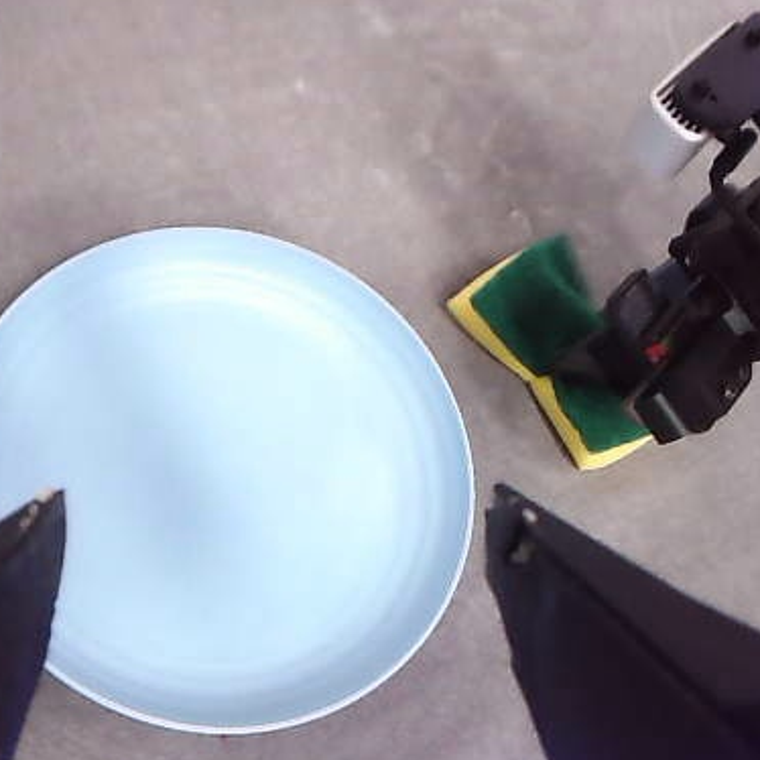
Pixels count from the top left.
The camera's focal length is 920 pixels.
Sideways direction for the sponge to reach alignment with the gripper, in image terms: left.
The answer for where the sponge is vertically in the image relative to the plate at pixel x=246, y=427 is up.
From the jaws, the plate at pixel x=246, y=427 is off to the left as seen in the photo.
